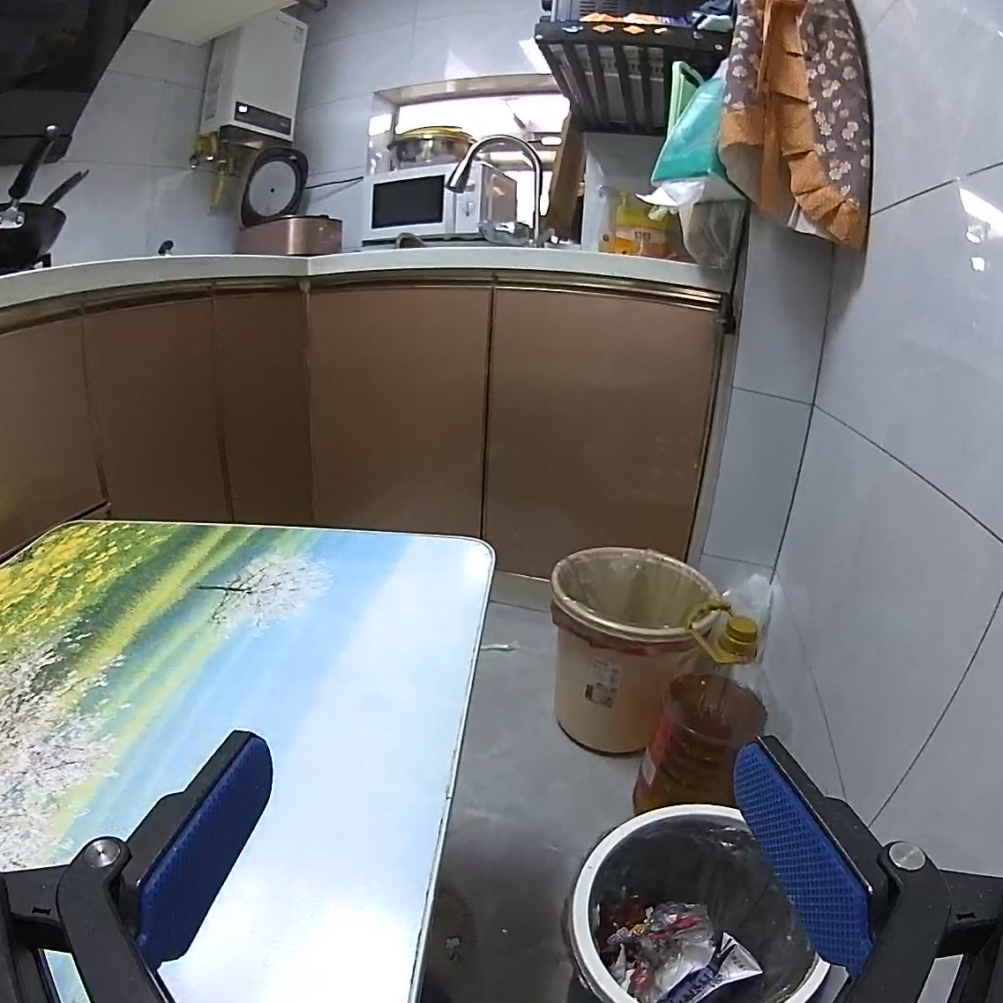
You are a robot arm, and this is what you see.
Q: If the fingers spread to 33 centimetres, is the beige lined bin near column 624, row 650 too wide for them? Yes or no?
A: No
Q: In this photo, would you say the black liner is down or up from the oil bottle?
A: down
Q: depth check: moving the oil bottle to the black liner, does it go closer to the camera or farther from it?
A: closer
